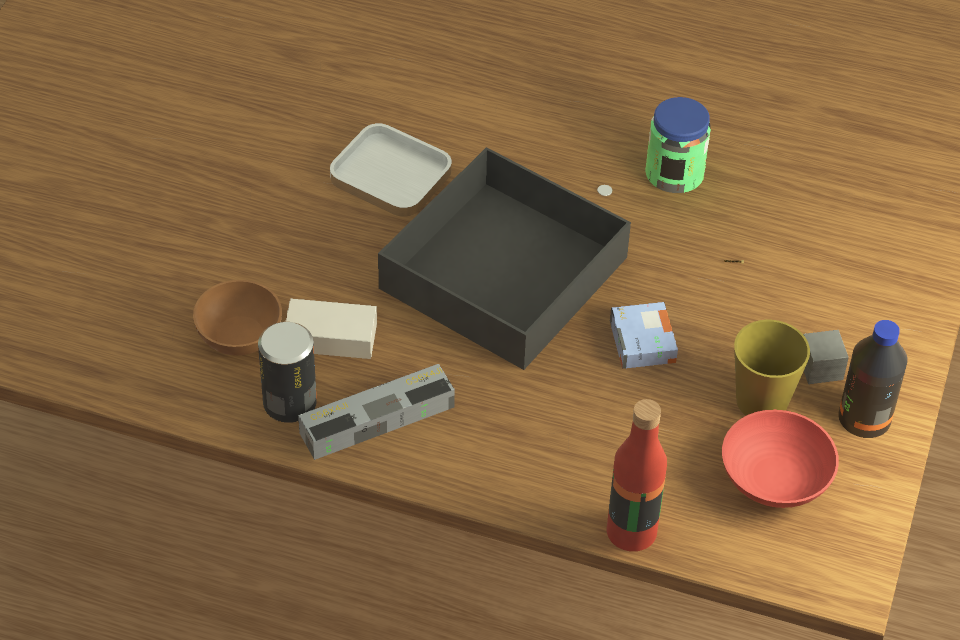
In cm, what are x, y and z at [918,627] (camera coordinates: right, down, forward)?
(70.2, 49.2, 351.9)

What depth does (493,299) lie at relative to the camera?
2832 millimetres

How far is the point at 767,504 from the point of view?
102.10 inches

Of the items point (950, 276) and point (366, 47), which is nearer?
point (950, 276)

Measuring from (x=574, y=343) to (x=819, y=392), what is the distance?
31.3 cm

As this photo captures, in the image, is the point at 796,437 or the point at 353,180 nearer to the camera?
the point at 796,437

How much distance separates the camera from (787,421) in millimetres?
2675

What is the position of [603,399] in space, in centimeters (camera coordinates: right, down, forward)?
(15.4, 9.9, 273.2)

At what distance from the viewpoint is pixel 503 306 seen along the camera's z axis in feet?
9.27

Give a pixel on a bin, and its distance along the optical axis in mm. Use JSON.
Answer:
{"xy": [504, 257], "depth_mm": 2879}

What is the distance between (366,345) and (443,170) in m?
0.33

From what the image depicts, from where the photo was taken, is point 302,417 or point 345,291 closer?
point 302,417

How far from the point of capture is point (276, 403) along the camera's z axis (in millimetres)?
2667

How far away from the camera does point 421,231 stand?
286.2 centimetres

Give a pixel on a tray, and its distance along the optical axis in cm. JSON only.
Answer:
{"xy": [390, 169], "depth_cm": 298.0}

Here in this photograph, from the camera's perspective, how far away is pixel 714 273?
287.3 cm

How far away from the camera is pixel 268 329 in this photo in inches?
103.72

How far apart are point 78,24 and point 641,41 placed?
81.0cm

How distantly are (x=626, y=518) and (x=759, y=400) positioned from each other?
0.841 feet
